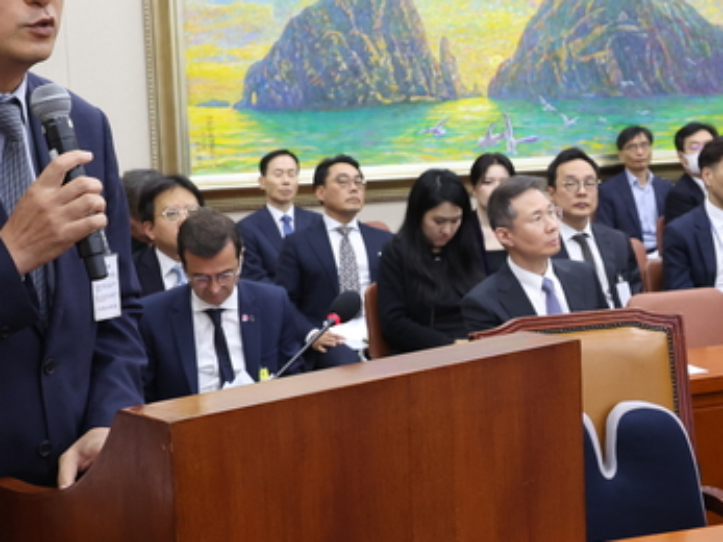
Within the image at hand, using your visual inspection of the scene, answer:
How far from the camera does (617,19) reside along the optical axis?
24.3 feet

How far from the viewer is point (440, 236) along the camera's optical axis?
485cm

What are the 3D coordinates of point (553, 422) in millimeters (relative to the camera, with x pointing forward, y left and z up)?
(1277, -191, -151)

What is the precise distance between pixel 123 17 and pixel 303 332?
123 inches

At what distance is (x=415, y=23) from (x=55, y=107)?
18.8 feet

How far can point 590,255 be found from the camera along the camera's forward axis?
16.6ft

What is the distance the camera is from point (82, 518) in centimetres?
119

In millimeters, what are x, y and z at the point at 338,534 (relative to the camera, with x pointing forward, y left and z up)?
(1135, 20, -231)

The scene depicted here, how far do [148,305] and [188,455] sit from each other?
2.66 metres

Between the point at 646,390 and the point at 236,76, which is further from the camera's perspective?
the point at 236,76

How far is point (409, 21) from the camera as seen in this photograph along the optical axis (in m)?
7.01

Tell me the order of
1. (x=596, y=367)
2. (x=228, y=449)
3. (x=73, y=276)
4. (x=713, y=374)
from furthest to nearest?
(x=713, y=374) > (x=596, y=367) > (x=73, y=276) > (x=228, y=449)

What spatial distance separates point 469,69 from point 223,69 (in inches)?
54.4

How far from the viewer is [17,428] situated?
54.9 inches

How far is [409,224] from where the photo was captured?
491cm

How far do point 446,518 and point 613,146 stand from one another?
6440mm

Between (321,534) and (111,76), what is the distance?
18.6 feet

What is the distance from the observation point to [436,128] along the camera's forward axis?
23.3ft

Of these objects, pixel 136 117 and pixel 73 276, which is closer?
pixel 73 276

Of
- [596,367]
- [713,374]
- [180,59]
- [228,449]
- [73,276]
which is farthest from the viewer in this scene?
[180,59]

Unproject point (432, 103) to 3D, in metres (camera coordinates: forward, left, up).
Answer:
(7.08, -0.39, 0.92)

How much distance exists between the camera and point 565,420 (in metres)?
1.29

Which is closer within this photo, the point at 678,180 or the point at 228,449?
the point at 228,449
